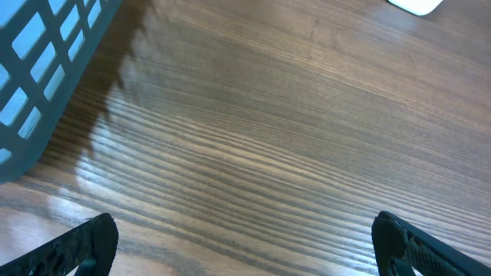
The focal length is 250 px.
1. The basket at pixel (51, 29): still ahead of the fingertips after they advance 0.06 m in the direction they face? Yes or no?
yes
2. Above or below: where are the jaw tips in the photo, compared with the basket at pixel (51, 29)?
below
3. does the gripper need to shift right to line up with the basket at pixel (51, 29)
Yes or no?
no
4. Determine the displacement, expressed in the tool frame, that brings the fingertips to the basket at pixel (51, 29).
0.119 m left, then 0.066 m up, then 0.095 m forward
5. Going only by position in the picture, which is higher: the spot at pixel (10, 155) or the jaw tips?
the spot at pixel (10, 155)
